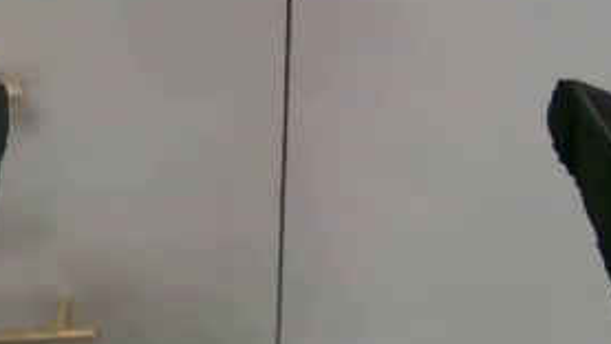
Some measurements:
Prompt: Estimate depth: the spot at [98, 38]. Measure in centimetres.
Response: Maybe 31.0 centimetres.

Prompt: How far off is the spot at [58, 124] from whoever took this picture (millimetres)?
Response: That's 348 millimetres.

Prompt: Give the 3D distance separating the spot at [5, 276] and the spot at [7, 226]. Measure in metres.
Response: They're about 0.054 metres apart.

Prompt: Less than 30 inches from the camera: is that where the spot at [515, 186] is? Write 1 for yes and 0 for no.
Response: 1

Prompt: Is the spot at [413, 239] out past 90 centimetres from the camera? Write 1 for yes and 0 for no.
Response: 0

